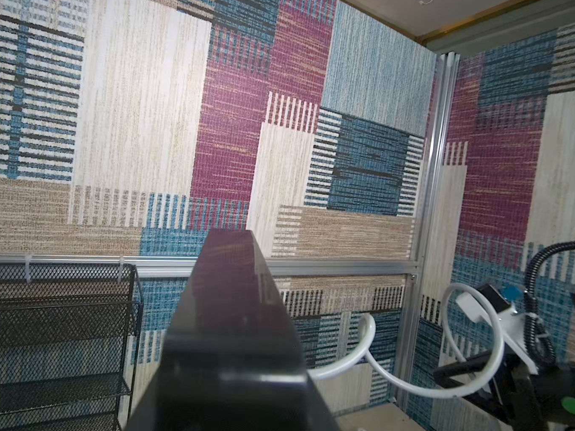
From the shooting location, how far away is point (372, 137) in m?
0.771

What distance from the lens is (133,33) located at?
0.398 metres

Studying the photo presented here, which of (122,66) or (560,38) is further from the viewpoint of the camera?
(560,38)

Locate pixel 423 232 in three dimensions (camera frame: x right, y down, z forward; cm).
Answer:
(37.5, 4.1, 91.3)

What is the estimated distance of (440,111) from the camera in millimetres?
875

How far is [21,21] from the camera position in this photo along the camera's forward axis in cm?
31.0

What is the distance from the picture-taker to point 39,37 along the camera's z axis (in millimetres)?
325

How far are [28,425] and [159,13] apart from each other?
634mm

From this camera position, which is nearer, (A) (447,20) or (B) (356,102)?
(B) (356,102)

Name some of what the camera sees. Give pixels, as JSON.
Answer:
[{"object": "cord", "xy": [410, 389]}]

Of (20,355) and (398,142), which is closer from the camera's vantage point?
(20,355)

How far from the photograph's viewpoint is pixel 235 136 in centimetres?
53.7

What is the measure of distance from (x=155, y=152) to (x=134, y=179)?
0.057 m

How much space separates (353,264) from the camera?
0.768m

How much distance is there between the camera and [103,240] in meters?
0.425

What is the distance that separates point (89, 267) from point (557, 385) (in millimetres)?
597

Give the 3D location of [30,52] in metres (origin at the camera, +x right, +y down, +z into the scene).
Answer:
(-0.358, -0.214, 0.322)

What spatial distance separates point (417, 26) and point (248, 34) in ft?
1.715
